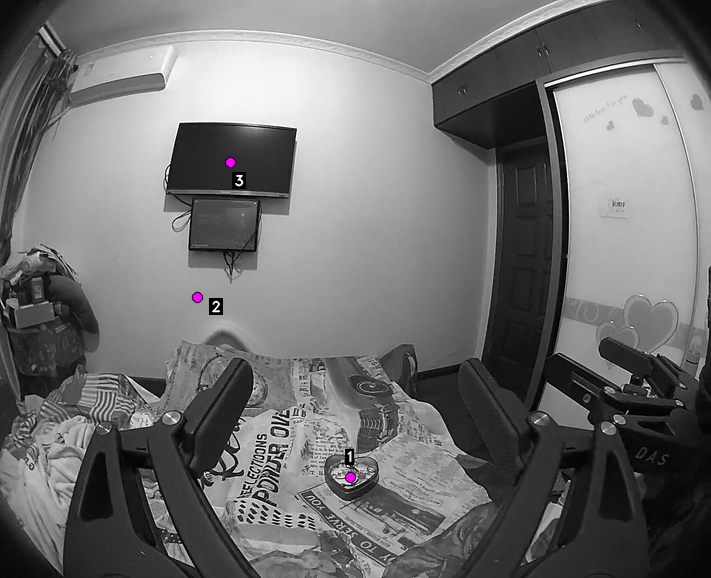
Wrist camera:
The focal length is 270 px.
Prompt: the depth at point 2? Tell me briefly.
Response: 1.4 m, roughly.

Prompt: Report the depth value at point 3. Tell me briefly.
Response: Looks like 1.3 m.

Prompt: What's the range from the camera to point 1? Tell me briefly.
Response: Somewhere near 0.4 m.

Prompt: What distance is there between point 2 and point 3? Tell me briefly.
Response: Looks like 0.8 m.

